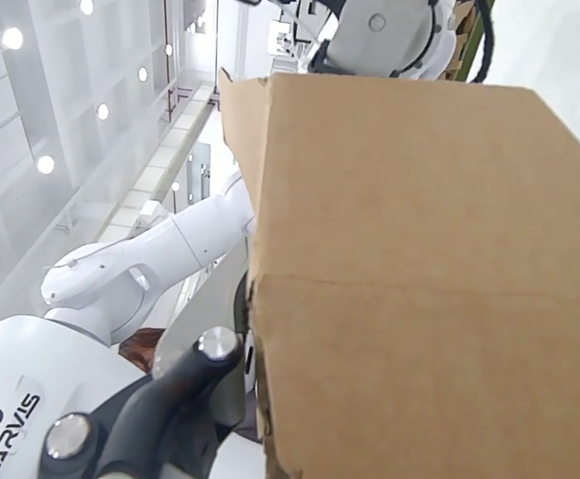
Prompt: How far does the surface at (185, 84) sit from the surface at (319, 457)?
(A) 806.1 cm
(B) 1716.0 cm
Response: (A)

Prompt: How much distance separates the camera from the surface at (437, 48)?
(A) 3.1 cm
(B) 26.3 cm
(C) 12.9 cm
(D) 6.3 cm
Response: (B)

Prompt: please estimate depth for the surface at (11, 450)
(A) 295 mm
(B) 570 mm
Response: (A)

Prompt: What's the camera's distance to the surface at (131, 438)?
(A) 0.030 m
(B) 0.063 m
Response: (B)

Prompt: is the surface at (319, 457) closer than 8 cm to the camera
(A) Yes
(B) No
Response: (A)

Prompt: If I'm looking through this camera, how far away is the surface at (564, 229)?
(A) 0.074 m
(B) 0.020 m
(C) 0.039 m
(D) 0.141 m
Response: (A)

